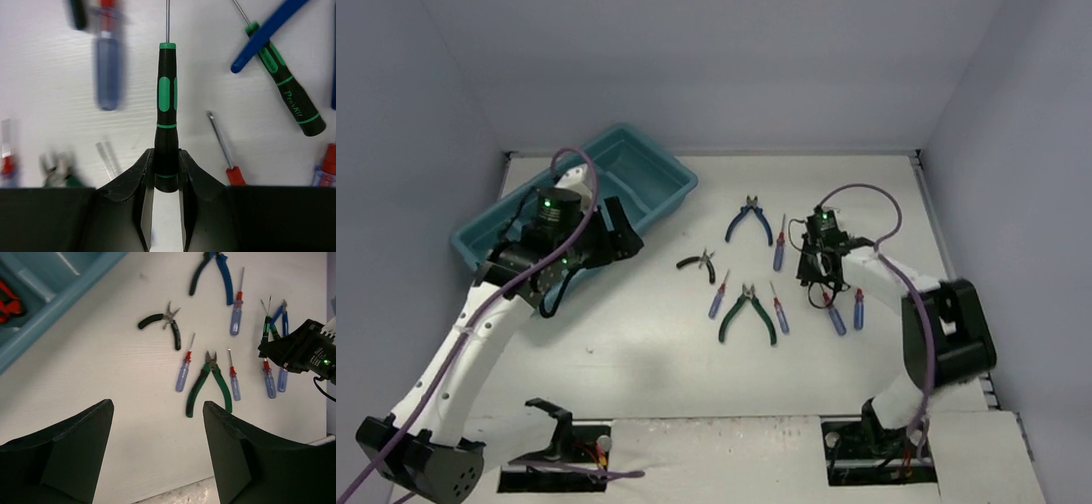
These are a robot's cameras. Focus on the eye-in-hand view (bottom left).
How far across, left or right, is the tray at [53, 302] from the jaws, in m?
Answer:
Left: 0.133 meters.
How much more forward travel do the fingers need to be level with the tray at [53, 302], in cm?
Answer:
14.9 centimeters.
